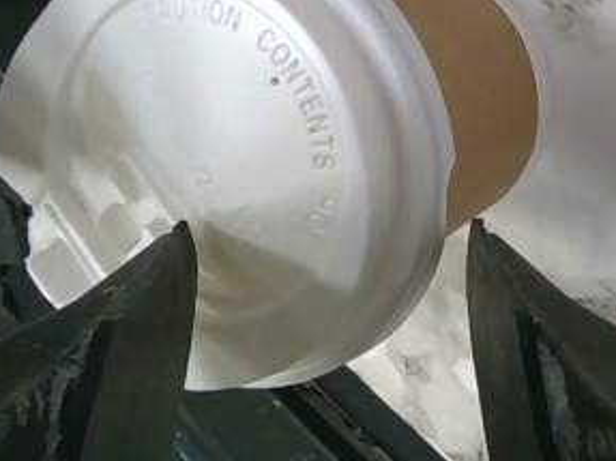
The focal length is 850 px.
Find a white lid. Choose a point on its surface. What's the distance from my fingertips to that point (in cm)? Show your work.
Where the fingertips would meet: pixel (329, 251), depth ~ 14.9 cm
White lid: pixel (222, 76), depth ~ 14.0 cm
Ahead = object depth - fingertip depth = 14.0 - 14.9 = -0.9 cm
Right of the fingertips ~ -1.7 cm
Down from the fingertips ~ -3.0 cm
Straight-line distance = sqrt(ahead**2 + right**2 + down**2) = sqrt((-0.9)**2 + (-1.7)**2 + (-3.0)**2) = 3.6 cm
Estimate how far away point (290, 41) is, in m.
0.132
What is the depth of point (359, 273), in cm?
13.5
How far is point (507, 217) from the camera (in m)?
0.228
